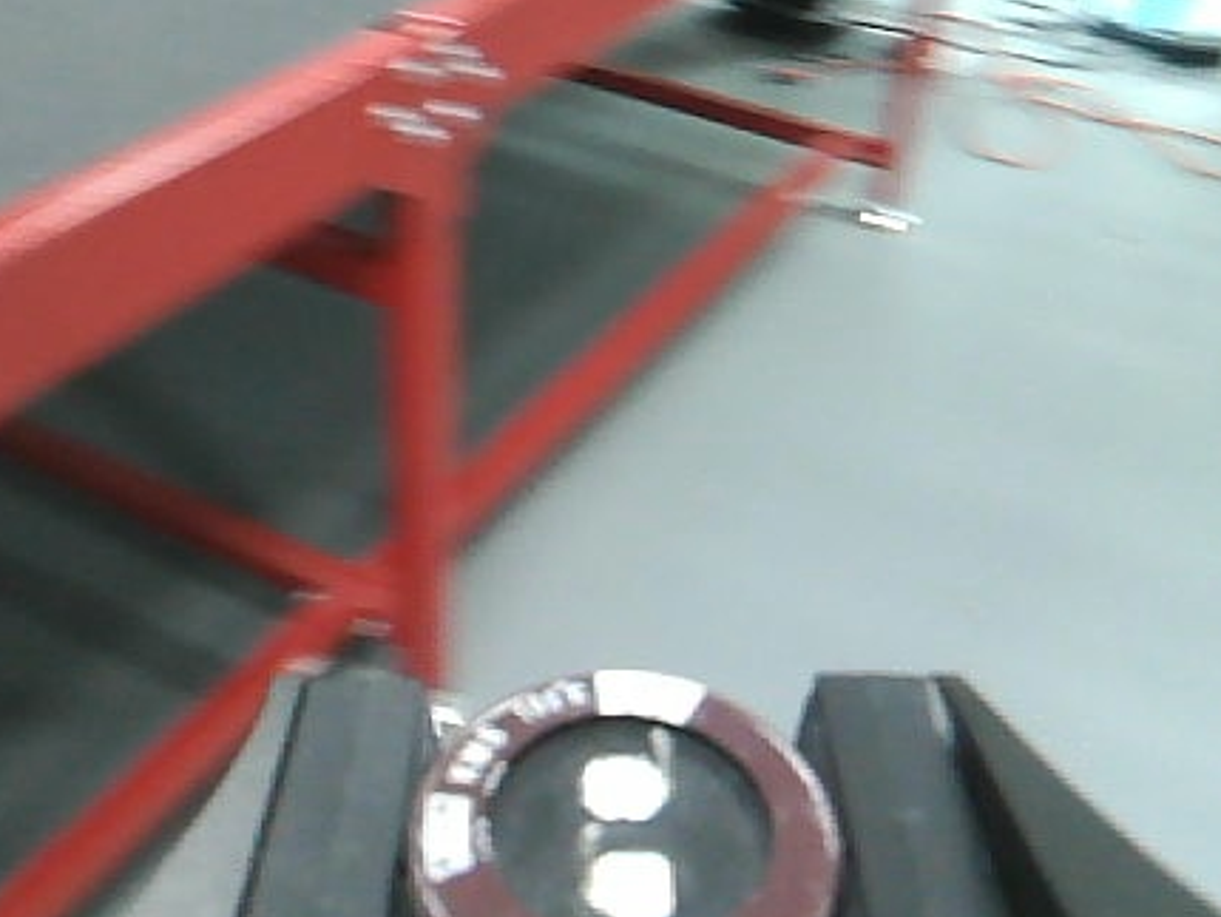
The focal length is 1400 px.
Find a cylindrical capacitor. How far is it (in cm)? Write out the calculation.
Position in the image: (620, 847)
Edges: (415, 897), (833, 897)
Span in the image = 833 - 415 = 418 px
Real span ≈ 2.8 cm
Depth = focal length · real span / span in the image = 1400 · 2.8 / 418 = 9.4 cm
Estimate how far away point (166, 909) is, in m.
0.093
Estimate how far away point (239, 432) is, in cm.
179.1
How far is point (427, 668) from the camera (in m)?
1.402
